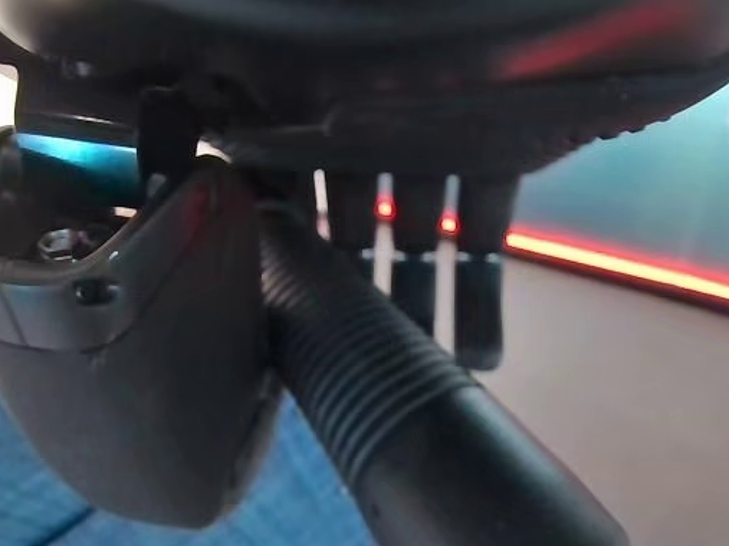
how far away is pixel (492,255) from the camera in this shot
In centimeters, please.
Roughly 11.5 centimeters
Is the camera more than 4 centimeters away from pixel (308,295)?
Yes
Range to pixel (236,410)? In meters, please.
Roughly 0.071 meters
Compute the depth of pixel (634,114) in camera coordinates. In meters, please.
Roughly 0.063 meters
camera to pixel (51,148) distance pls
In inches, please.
Roughly 2.2 inches
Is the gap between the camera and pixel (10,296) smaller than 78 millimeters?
Yes
